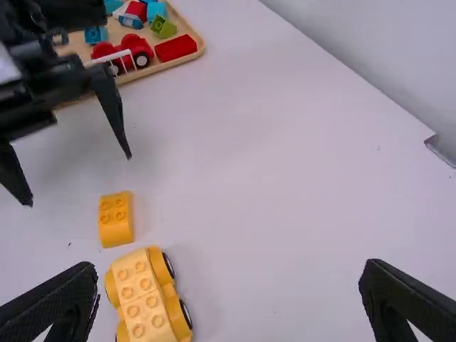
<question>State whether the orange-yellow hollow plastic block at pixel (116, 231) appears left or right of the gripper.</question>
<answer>left</answer>
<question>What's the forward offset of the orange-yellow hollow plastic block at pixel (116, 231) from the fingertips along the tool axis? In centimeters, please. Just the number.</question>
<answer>16.3</answer>
